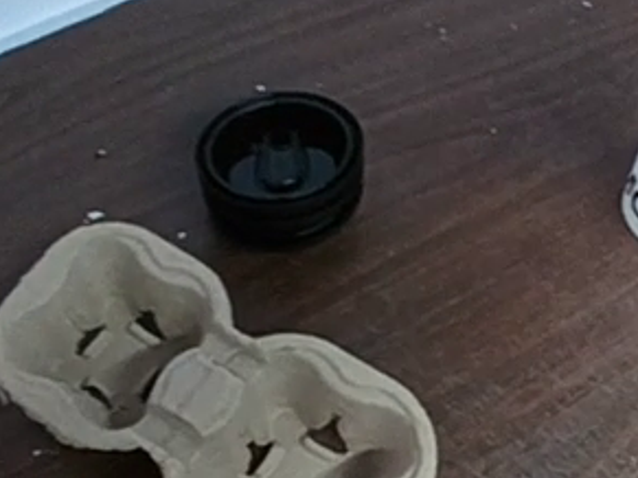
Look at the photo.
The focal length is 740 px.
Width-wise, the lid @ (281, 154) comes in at 86 millimetres.
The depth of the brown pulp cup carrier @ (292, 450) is 348 millimetres.
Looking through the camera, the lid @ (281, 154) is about 397 millimetres away.
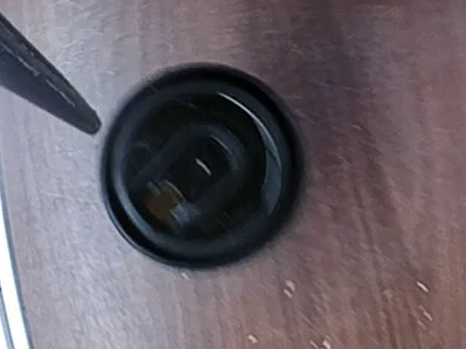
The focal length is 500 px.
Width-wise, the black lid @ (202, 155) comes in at 82 millimetres.
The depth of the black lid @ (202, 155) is 199 millimetres.
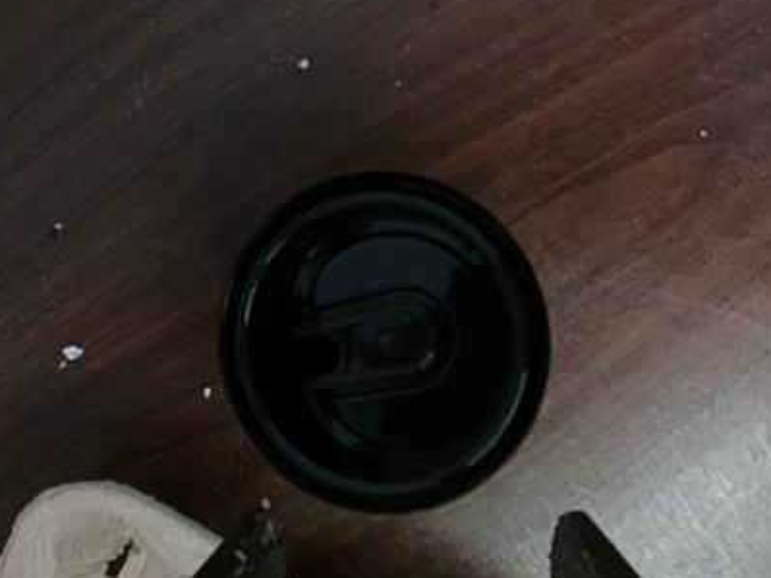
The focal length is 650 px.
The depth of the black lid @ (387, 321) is 180 millimetres.
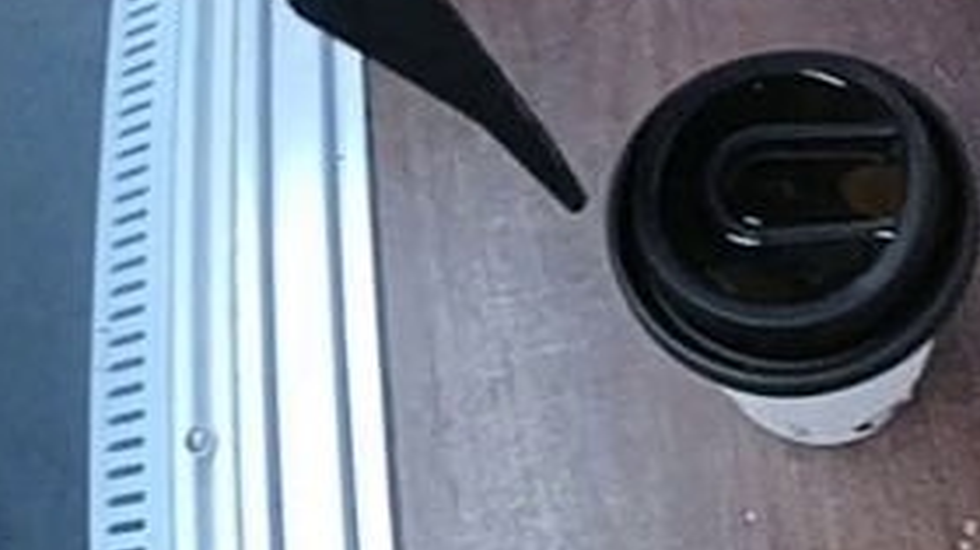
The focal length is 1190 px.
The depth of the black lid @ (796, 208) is 262 millimetres.
